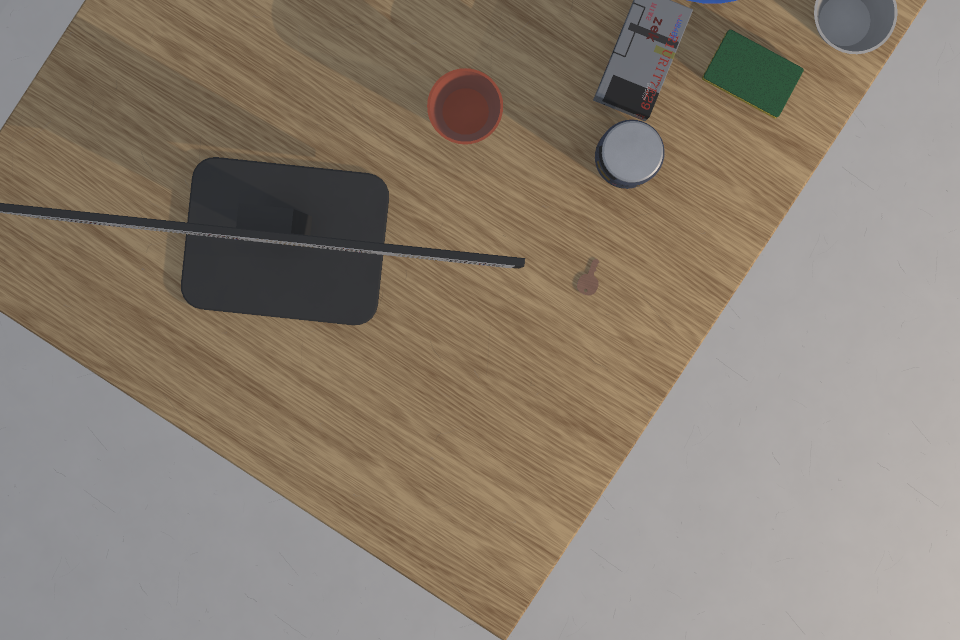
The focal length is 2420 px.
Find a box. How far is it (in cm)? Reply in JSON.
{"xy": [642, 56], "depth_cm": 261.6}
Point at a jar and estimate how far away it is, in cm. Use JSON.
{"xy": [629, 154], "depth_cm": 257.3}
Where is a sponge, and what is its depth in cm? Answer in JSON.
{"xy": [752, 74], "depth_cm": 266.4}
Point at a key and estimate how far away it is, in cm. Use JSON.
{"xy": [589, 280], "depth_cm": 269.0}
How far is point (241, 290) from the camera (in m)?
2.683
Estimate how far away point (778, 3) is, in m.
2.688
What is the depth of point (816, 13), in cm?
260.6
